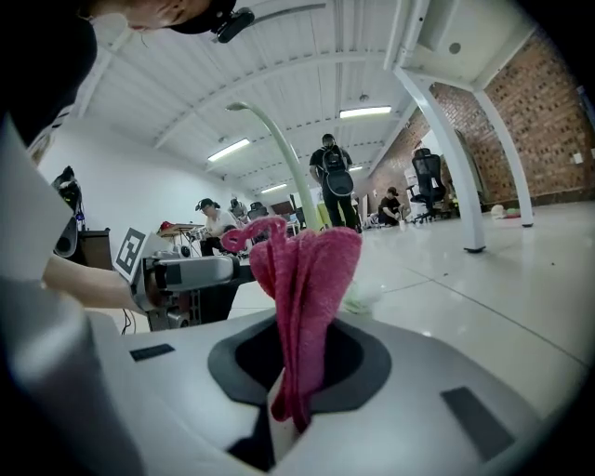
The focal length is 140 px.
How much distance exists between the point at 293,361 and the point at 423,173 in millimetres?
2601

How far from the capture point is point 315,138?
140.62 inches

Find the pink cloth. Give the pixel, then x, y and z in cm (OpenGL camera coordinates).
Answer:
(303, 280), at (0.1, -2.3, -7.4)

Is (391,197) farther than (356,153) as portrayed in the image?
No

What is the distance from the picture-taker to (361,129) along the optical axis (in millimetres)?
3253

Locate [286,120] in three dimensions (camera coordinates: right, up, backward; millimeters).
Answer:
(-329, 2748, -2705)

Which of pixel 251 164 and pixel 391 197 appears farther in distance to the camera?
pixel 251 164

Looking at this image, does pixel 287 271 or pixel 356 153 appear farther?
pixel 356 153

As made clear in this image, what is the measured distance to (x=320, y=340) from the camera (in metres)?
0.07

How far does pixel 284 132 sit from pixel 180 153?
276.9 cm

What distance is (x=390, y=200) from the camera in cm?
280.4

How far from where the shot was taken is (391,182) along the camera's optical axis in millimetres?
4021

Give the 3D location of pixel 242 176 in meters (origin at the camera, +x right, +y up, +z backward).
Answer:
(-2.238, 2.353, -4.867)

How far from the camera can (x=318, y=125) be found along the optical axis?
2910mm

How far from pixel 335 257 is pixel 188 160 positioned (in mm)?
4768

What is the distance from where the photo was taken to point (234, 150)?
10.762ft

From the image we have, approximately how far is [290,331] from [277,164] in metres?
5.34

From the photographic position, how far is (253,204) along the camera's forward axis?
307.4 centimetres
